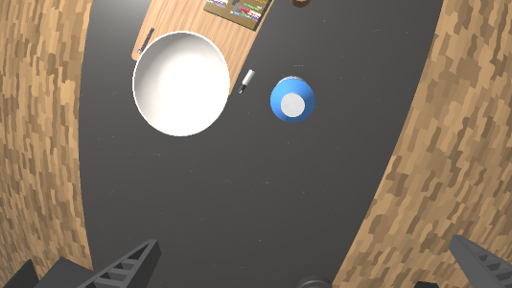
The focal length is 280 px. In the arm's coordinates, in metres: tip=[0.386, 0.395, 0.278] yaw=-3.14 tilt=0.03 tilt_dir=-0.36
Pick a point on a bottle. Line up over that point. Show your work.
Bottle: pixel (292, 100)
Spot straight below the gripper: (297, 109)
Error right in the image ≈ -0.005 m
Error up in the image ≈ 0.012 m
Image right, in the arm's axes = (cos(yaw), sin(yaw)) = (cos(-3.14), sin(-3.14)) = (-1.000, -0.002)
Image up, in the arm's axes = (-sin(yaw), cos(yaw)) = (0.002, -1.000)
Move = error right × image right + error up × image up = -0.005 × (-1.000, -0.002) + 0.012 × (0.002, -1.000) = (0.005, -0.012) m
Goal = tip + move = (0.386, 0.395) + (0.005, -0.012) = (0.391, 0.383) m
Length of the move = √(0.005² + (-0.012)²) = 0.013 m
Already lined up (within 0.02 m)? 0.013 < 0.02, so yes
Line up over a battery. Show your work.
Battery: pixel (245, 81)
Spot straight below the gripper: (297, 109)
Error right in the image ≈ -0.085 m
Error up in the image ≈ 0.028 m
Image right, in the arm's axes = (cos(yaw), sin(yaw)) = (cos(-3.14), sin(-3.14)) = (-1.000, -0.002)
Image up, in the arm's axes = (-sin(yaw), cos(yaw)) = (0.002, -1.000)
Move = error right × image right + error up × image up = -0.085 × (-1.000, -0.002) + 0.028 × (0.002, -1.000) = (0.085, -0.028) m
Goal = tip + move = (0.386, 0.395) + (0.085, -0.028) = (0.471, 0.367) m
Length of the move = √(0.085² + (-0.028)²) = 0.089 m
Already lined up (within 0.02 m)? 0.089 ≥ 0.02, so no
